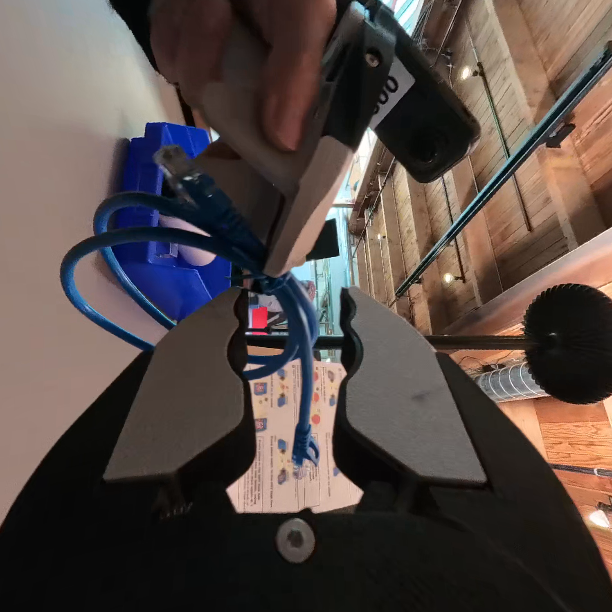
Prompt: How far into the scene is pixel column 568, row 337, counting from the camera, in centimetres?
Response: Measured from the camera, pixel column 568, row 337 is 113.0 cm away.

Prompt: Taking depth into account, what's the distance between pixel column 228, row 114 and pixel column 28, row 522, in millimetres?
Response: distance from pixel column 228, row 114 to pixel column 28, row 522 is roughly 125 mm

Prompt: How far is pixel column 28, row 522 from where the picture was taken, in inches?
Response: In this image, the depth of pixel column 28, row 522 is roughly 2.1 in.

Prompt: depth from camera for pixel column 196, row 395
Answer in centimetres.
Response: The range from the camera to pixel column 196, row 395 is 7.8 cm.

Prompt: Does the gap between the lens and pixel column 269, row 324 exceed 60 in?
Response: Yes.

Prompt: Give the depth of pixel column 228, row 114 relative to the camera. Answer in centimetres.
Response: From the lens, pixel column 228, row 114 is about 11.8 cm away.

